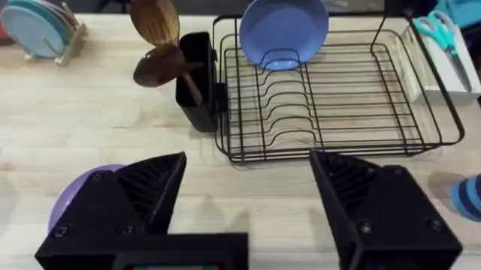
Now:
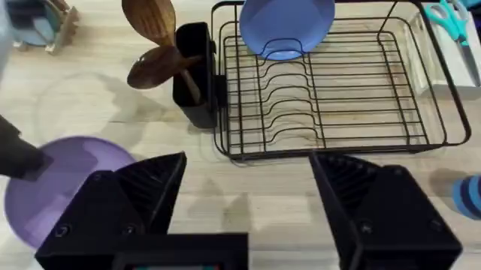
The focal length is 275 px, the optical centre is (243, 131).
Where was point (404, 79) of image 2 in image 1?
[398, 86]
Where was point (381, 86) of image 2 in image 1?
[376, 93]
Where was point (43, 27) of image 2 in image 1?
[53, 40]
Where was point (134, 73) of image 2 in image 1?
[139, 70]
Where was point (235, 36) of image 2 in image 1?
[235, 48]
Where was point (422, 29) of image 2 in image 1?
[413, 41]
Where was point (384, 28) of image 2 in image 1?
[376, 41]
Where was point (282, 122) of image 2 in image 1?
[281, 127]
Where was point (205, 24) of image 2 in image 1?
[207, 34]
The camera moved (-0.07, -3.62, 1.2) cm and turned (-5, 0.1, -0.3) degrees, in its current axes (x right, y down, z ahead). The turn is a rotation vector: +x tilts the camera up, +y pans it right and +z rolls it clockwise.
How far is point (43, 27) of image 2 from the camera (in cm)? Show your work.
In image 1: (53, 40)
Lens distortion: small
With the camera's turn undone = (53, 40) rotated by (5, -0.1, 0.3) degrees = (46, 11)
Parallax in y = 11 − 27 = -16 px
Pixels from centre = 11 − 131 = -120 px
Depth = (focal length × move down − pixels from centre × move ahead) ÷ parallax = (275 × (-3.62) − (-120) × 1.2) ÷ (-16) = (-995.5 − (-144)) ÷ (-16) = -851.5 ÷ (-16) = 53.2 cm
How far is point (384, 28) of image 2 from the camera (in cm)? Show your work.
In image 1: (376, 41)
Lens distortion: small
With the camera's turn undone = (376, 41) rotated by (5, -0.1, 0.3) degrees = (380, 14)
Parallax in y = 14 − 28 = -14 px
Pixels from centre = 14 − 131 = -117 px
Depth = (focal length × move down − pixels from centre × move ahead) ÷ parallax = (275 × (-3.62) − (-117) × 1.2) ÷ (-14) = (-995.5 − (-140.4)) ÷ (-14) = -855.1 ÷ (-14) = 61.1 cm
